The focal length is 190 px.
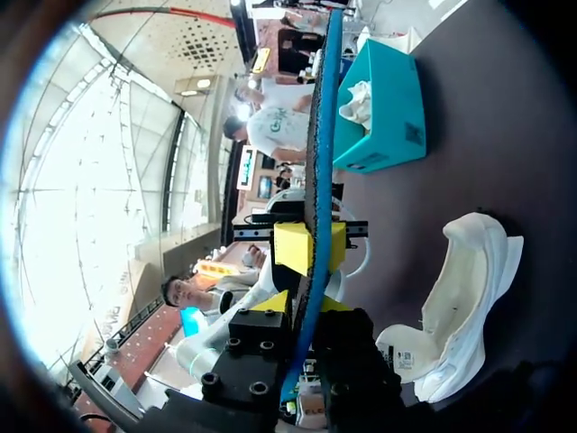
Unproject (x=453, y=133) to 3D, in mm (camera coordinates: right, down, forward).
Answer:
(276, -162, 235)

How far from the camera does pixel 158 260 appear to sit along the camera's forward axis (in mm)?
4465

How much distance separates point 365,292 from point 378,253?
0.138 meters

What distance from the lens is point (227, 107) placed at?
5513 millimetres

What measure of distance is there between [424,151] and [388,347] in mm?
364

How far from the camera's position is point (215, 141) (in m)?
5.921

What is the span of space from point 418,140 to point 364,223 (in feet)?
0.894

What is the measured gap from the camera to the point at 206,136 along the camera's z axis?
5.603 m

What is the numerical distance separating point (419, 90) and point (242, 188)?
744.6cm

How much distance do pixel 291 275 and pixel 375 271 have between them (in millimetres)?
385

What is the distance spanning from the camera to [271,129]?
4.433ft

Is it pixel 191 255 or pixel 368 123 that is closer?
pixel 368 123

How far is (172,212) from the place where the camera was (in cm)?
523.5

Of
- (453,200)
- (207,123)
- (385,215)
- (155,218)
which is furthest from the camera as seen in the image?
(207,123)

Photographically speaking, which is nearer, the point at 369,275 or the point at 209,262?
the point at 369,275

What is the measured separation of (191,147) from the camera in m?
5.416

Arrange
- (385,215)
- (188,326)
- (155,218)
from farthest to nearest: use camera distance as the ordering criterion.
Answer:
(155,218) → (188,326) → (385,215)

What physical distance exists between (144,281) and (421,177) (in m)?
6.014

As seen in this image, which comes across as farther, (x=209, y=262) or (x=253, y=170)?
(x=253, y=170)

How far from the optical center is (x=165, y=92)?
381.5 cm

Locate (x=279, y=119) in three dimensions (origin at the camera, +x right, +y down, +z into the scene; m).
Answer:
(-0.174, -0.819, 1.356)

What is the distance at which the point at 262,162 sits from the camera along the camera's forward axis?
279.83 inches

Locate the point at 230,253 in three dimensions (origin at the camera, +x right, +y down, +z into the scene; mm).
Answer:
(-2502, 1119, 6272)
